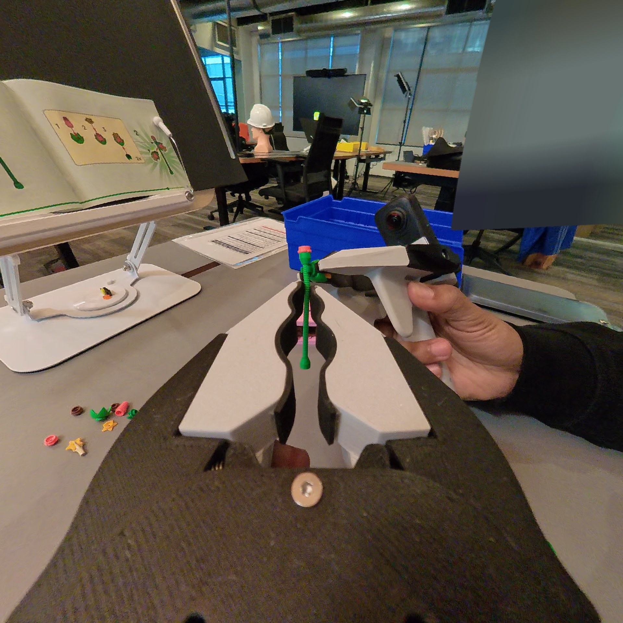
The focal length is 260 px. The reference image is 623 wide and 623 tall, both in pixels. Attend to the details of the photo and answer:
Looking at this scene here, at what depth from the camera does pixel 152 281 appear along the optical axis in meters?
0.42

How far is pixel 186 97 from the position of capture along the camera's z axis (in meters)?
0.35

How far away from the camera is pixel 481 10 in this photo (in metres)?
4.10

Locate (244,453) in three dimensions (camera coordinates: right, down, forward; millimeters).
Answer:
(-15, 32, 59)

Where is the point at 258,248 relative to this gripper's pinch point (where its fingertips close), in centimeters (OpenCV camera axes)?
(-11.5, -12.2, 41.7)

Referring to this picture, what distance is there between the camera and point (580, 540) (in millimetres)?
174

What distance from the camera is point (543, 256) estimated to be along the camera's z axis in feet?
7.17

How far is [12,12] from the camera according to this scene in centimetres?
21.5

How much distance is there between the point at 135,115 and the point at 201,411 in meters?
0.37

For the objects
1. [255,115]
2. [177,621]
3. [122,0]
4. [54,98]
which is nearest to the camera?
[177,621]

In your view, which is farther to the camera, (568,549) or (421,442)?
(568,549)

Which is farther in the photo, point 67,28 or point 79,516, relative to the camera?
point 67,28

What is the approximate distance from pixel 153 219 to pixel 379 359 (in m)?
0.33

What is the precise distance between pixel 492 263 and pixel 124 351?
8.359 ft

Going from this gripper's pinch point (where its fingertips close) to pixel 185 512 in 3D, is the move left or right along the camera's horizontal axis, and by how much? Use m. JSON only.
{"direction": "left", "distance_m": 0.023}

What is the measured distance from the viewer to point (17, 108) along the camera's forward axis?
214 millimetres

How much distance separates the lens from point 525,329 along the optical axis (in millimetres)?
226

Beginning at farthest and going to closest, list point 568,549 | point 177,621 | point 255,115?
point 255,115
point 568,549
point 177,621

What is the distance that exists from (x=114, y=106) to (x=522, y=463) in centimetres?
51.4

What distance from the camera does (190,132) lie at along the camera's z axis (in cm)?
35.1

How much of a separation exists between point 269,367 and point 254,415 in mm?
17

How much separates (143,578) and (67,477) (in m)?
0.22

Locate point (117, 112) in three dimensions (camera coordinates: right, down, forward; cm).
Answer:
(-20.6, -21.1, 27.7)

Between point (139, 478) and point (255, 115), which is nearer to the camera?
point (139, 478)

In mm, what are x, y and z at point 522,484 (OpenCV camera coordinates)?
(162, 132, 200)

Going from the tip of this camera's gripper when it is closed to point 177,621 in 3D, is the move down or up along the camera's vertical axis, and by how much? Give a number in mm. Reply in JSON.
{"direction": "down", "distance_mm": 58}

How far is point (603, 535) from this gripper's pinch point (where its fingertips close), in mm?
259
